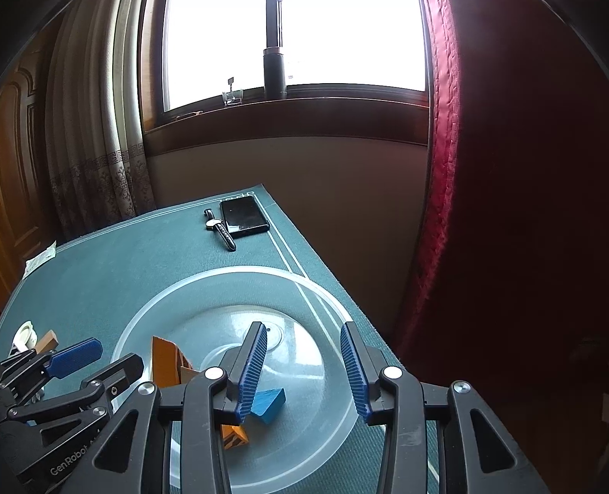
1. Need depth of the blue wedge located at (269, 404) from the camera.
13.2 cm
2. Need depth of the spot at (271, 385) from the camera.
17.3 cm
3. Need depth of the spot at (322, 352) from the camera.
20.2 cm
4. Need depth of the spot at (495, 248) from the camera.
33.4 cm
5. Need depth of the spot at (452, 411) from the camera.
5.3 cm
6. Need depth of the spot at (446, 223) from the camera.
38.3 cm
